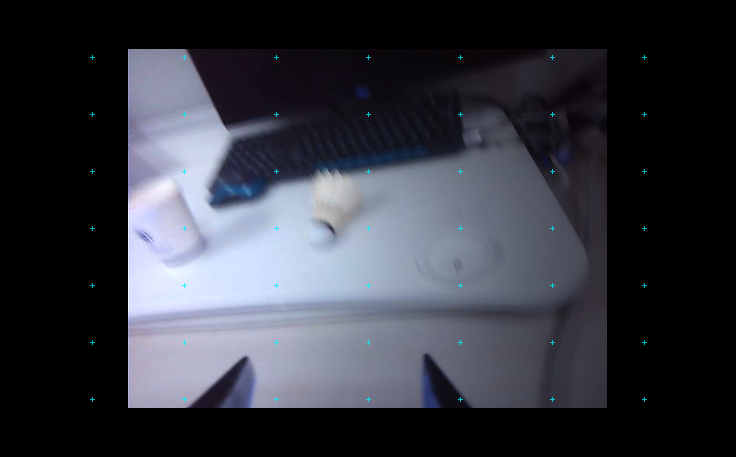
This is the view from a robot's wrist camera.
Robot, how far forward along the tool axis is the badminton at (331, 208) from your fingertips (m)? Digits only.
0.287
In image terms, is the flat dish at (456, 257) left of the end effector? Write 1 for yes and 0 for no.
0
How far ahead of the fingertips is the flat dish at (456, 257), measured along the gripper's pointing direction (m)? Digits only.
0.197
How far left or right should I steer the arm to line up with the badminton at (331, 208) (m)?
0.044 to the left
